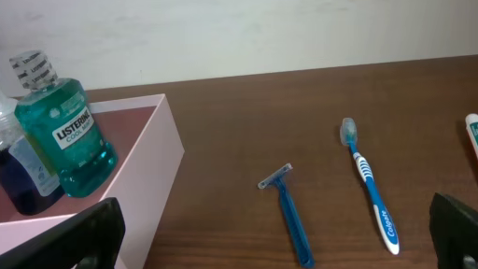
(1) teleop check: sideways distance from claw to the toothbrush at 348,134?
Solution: Roughly 10.1 cm right for the toothbrush at 348,134.
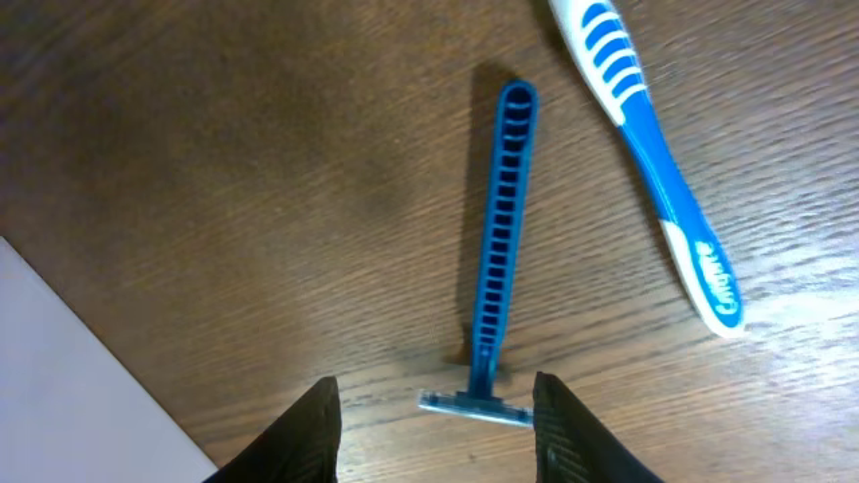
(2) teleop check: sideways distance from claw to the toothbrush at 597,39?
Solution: Roughly 4.2 cm right for the toothbrush at 597,39.
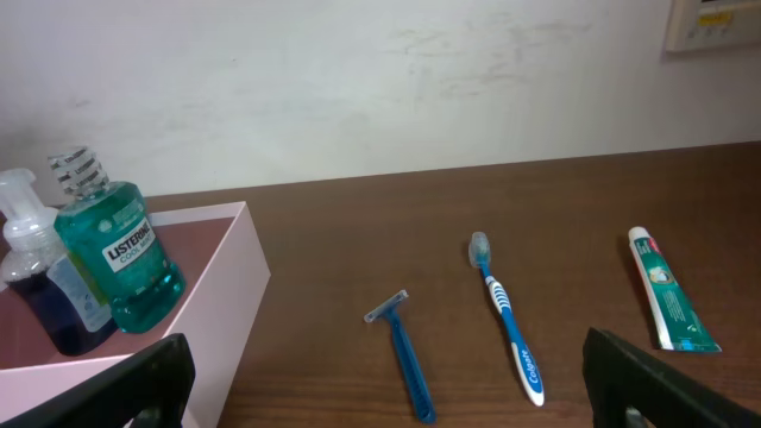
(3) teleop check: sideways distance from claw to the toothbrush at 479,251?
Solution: Roughly 10.1 cm right for the toothbrush at 479,251.
